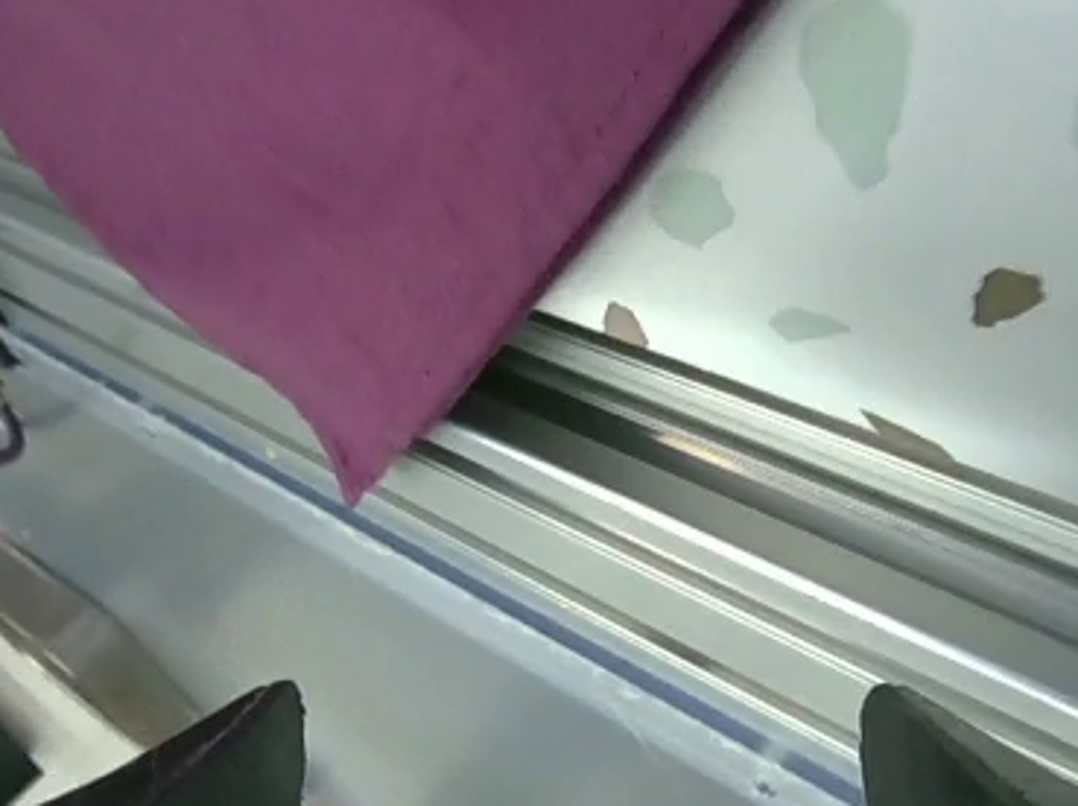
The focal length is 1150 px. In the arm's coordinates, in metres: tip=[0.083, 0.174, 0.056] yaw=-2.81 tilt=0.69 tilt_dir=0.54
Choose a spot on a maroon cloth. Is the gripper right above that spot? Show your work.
Maroon cloth: at (331, 83)
Going straight down, the gripper lands at: (802, 454)
Gap right in the picture ~ -0.087 m
Gap up in the picture ~ 0.027 m
Picture right, in the arm's axes = (cos(yaw), sin(yaw)) = (cos(-2.81), sin(-2.81)) = (-0.946, -0.326)
Picture up, in the arm's axes = (-sin(yaw), cos(yaw)) = (0.326, -0.946)
Move = gap right * picture right + gap up * picture up = -0.087 * (-0.946, -0.326) + 0.027 * (0.326, -0.946) = (0.091, 0.003) m
Goal = tip + move = (0.083, 0.174) + (0.091, 0.003) = (0.174, 0.177) m
Distance to move = sqrt(0.091**2 + 0.003**2) = 0.091 m
Lined up (within 0.02 m)? 0.091 >= 0.02, so no
